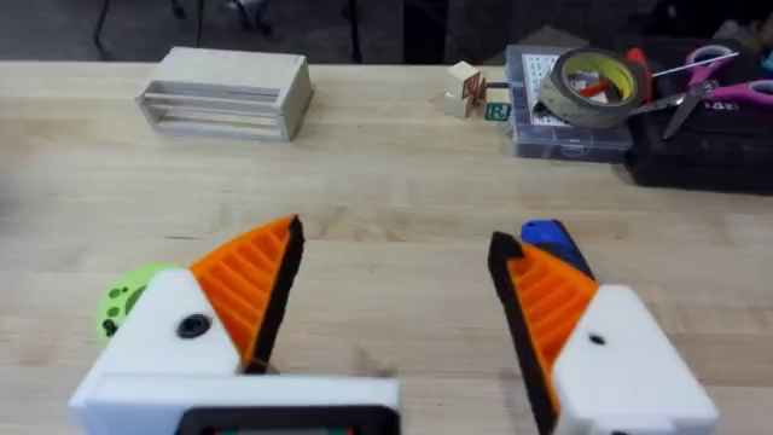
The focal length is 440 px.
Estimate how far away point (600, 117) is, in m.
0.49
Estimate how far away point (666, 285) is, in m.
0.42
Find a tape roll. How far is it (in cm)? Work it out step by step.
Pixel: (586, 112)
Edge pixels: (553, 68), (635, 109)
Span in the image = √((635 − 553)² + (109 − 68)²) = 92 px
True span ≈ 9.9 cm
Depth = focal length × true span ÷ span in the image = 440 × 9.9 ÷ 92 = 47.3 cm
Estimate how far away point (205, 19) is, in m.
2.43
